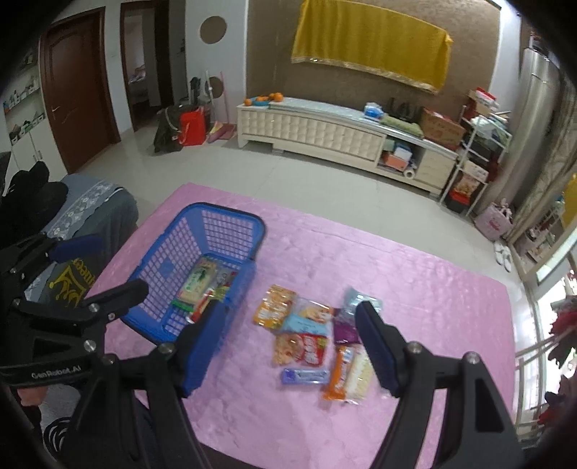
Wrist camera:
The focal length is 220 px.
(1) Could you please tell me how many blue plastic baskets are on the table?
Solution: One basket
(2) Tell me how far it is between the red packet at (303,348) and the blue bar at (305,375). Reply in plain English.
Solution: 4.8 cm
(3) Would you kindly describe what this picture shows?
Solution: A robot's wrist camera looks down on a pink table holding a blue basket and an assortment of colourful packets, with a long cabinet, shelves and doors in the room behind.
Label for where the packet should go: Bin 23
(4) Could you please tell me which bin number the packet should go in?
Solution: The packet should go in bin 23.
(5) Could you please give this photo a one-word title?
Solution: Packets
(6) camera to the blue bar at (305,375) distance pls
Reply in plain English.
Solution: Close to 31.5 cm.
